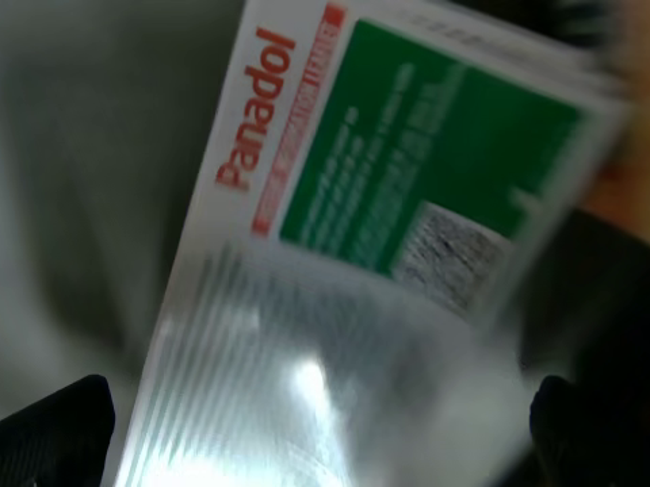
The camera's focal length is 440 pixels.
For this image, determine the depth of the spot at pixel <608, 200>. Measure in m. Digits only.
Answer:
0.067
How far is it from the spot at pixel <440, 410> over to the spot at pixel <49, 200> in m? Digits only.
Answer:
0.100
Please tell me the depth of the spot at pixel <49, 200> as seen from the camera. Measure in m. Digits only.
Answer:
0.089
